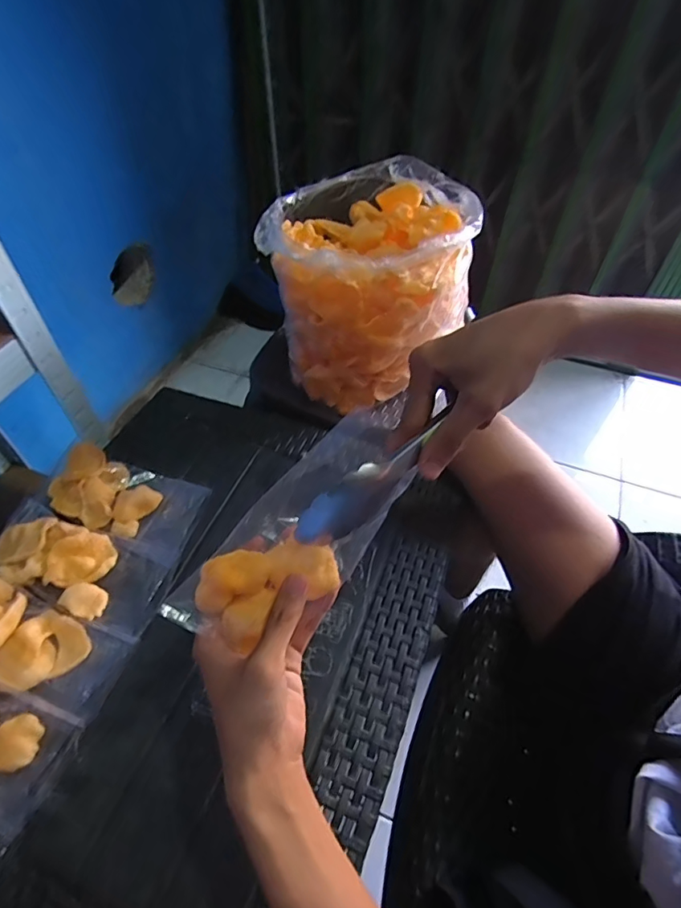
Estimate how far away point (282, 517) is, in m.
0.327
